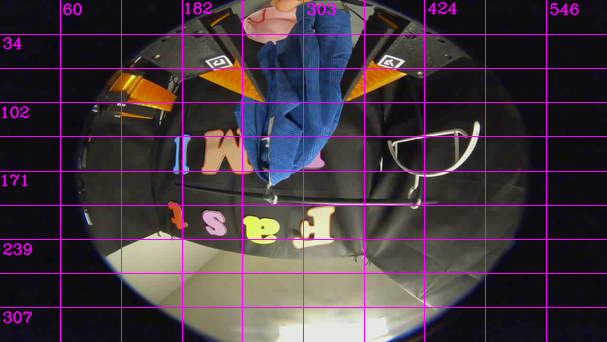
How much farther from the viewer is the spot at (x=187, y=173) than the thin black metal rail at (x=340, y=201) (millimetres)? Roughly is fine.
416 mm
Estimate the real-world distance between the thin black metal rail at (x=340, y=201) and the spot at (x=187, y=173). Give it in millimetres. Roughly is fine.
904 mm
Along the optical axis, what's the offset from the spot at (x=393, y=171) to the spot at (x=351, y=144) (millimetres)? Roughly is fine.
111 mm
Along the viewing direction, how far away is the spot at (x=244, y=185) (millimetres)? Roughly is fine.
757 mm
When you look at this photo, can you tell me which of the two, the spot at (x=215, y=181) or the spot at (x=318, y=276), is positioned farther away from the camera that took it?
the spot at (x=318, y=276)
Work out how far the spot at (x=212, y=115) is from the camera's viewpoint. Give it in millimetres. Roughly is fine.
716 mm
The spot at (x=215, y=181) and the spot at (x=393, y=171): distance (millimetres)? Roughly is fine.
941 mm
